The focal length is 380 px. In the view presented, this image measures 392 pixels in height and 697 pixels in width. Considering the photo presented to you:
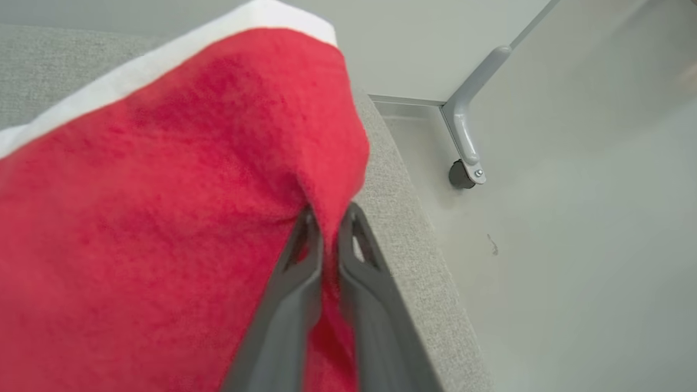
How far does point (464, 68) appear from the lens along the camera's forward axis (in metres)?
0.796

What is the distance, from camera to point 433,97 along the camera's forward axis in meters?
0.854

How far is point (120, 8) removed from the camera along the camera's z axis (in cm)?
46.2

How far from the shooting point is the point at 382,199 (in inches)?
10.79

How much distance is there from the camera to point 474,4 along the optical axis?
2.122 feet

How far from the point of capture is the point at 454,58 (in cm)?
76.1

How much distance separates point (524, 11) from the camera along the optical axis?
69.5cm

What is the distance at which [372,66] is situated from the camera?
2.341 ft

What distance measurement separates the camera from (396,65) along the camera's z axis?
0.729 meters
